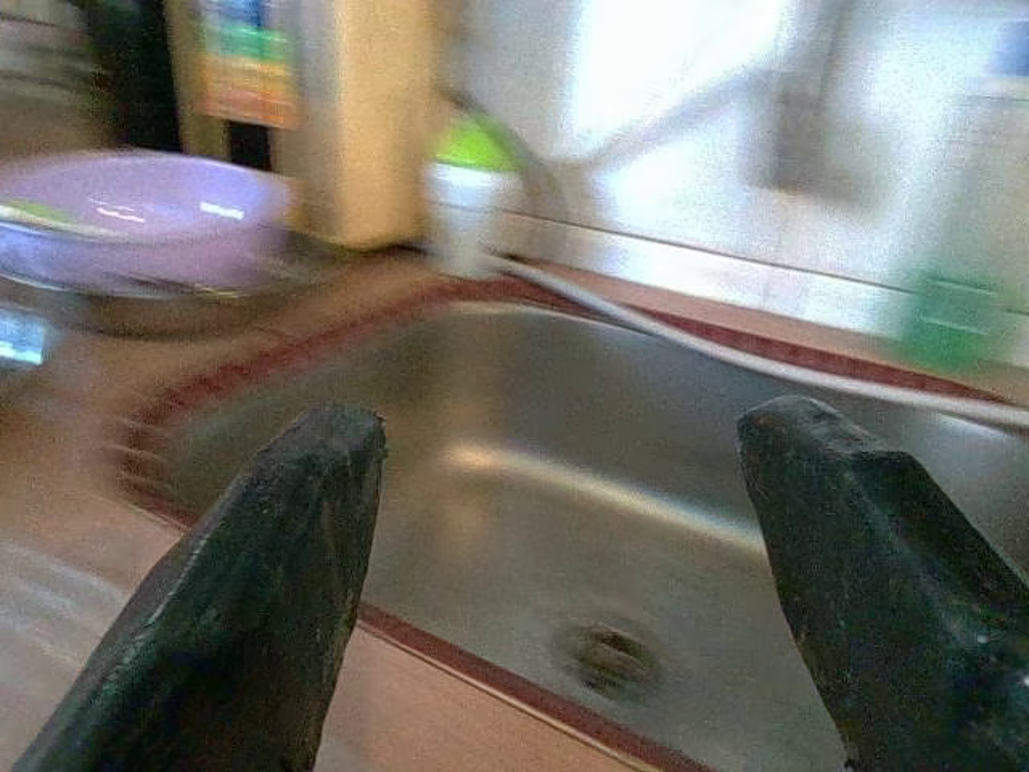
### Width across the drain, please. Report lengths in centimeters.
about 6.3 centimeters

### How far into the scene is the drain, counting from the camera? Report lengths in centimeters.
about 38.5 centimeters

